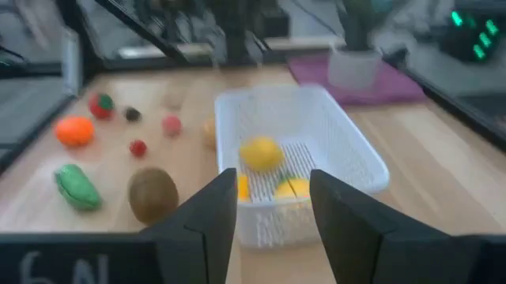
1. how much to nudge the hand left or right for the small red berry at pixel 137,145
Left: 18.2 cm
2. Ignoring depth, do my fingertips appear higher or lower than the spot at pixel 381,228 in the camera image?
Higher
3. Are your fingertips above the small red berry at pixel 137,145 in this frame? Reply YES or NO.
NO
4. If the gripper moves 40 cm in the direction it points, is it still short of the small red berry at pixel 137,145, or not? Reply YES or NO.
NO
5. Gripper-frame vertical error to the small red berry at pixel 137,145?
Down: 8.6 cm
